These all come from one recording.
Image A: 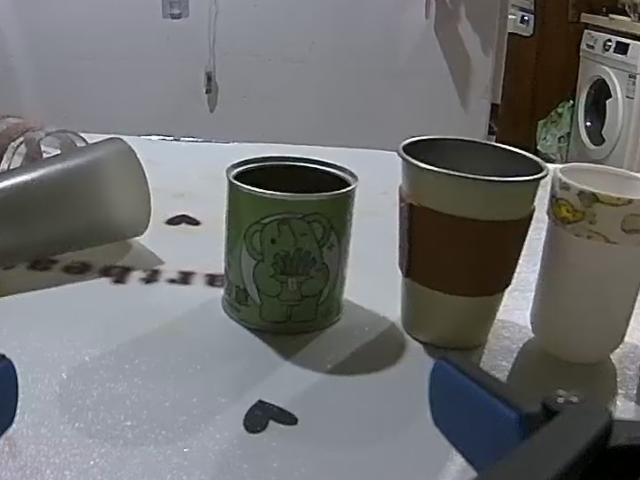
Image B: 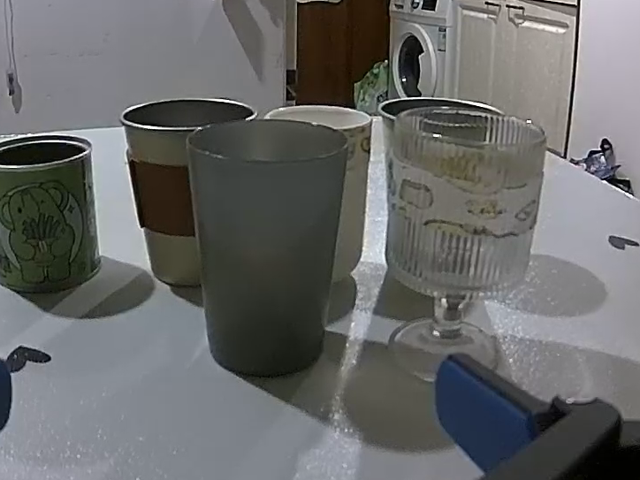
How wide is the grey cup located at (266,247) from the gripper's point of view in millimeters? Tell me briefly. Side to side, the width of the grey cup located at (266,247) is about 62 millimetres.
